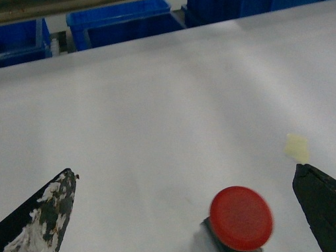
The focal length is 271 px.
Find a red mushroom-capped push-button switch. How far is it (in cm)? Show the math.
Location: (241, 218)
Endpoints: (219, 240), (262, 197)
Span in the image = sqrt((262 - 219)^2 + (240 - 197)^2) = 61 px
Real span: about 3.7 cm
Depth = focal length * real span / span in the image = 271 * 3.7 / 61 = 16.4 cm
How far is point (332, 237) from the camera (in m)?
0.085
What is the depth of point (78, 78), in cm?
34.6
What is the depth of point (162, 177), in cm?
25.7
